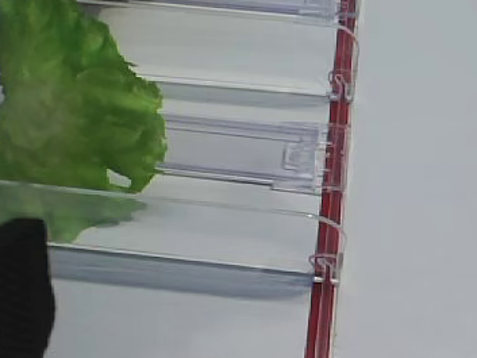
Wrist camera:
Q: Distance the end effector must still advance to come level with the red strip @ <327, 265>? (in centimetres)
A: 15.3
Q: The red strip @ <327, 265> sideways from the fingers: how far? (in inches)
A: right by 0.6
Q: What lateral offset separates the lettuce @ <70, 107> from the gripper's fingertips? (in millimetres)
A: left by 94
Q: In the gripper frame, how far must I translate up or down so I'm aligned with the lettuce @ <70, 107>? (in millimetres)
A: down by 29
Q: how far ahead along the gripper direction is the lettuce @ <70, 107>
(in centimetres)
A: 15.8
